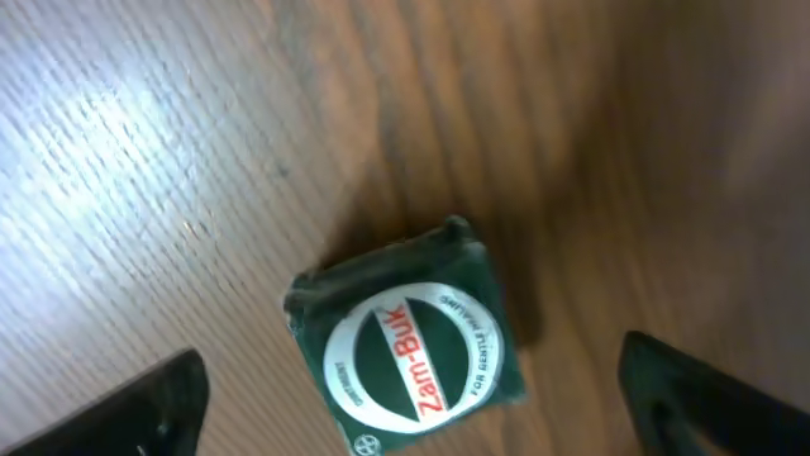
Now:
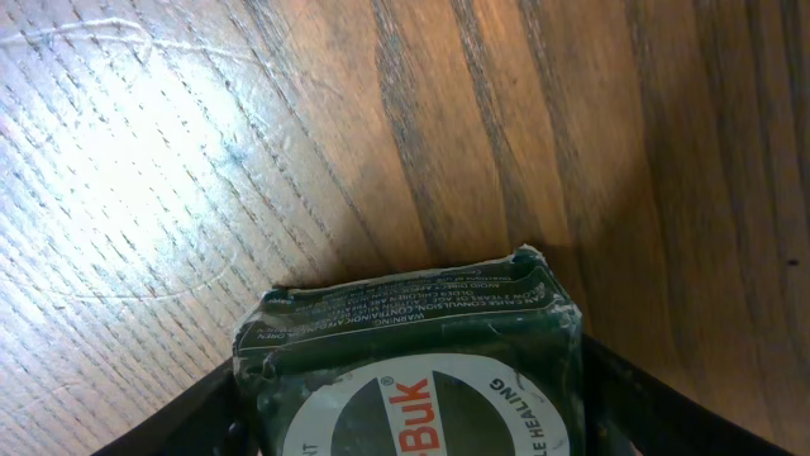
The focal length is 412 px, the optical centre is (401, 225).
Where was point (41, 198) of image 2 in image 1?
[144, 196]
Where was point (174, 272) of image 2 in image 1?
[232, 249]
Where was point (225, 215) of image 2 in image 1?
[273, 210]
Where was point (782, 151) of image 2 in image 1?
[614, 171]
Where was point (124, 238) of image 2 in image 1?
[200, 225]
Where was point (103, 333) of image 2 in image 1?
[174, 295]
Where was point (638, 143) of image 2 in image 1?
[532, 166]
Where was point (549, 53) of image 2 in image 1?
[479, 112]
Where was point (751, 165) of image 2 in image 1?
[598, 179]
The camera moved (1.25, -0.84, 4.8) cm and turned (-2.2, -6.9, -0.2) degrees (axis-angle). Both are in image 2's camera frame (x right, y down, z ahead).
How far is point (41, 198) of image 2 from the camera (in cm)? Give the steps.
Same point in image 1: (144, 196)
Lens distortion: small
With the camera's turn undone = (144, 196) rotated by (2.2, 6.9, 0.2) degrees = (208, 182)
Disparity in x = 208 − 41 = 167 px
Pixels from centre = 208 − 401 = -193 px
Depth = (focal length × move right − pixels from centre × move ahead) ÷ disparity = (412 × 1.25 − (-193) × 4.8) ÷ 167 = (515 − (-926.4)) ÷ 167 = 1441.4 ÷ 167 = 8.6 cm
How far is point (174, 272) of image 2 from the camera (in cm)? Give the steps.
Same point in image 1: (232, 249)
Lens distortion: small
With the camera's turn undone = (232, 249) rotated by (2.2, 6.9, 0.2) degrees = (288, 232)
Disparity in x = 288 − 174 = 114 px
Pixels from centre = 288 − 401 = -113 px
Depth = (focal length × move right − pixels from centre × move ahead) ÷ disparity = (412 × 1.25 − (-113) × 4.8) ÷ 114 = (515 − (-542.4)) ÷ 114 = 1057.4 ÷ 114 = 9.3 cm
